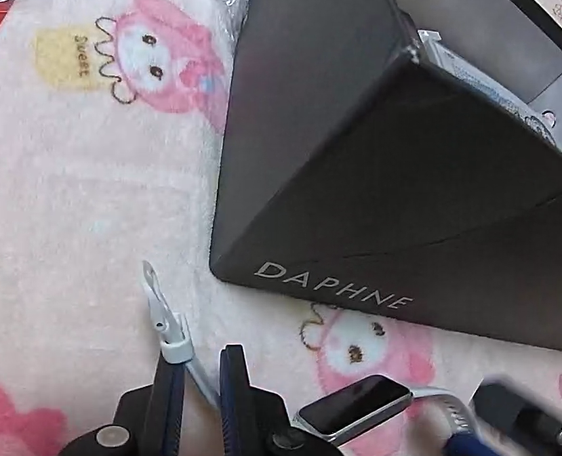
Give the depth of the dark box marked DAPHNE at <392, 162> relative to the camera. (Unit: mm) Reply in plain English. Somewhere near 90 millimeters.
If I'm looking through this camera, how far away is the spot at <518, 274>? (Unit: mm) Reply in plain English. Its depth is about 143 millimeters.
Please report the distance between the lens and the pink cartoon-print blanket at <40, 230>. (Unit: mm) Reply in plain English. It's about 123 millimeters away.
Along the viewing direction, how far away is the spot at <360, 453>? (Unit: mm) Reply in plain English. 154 millimeters from the camera.
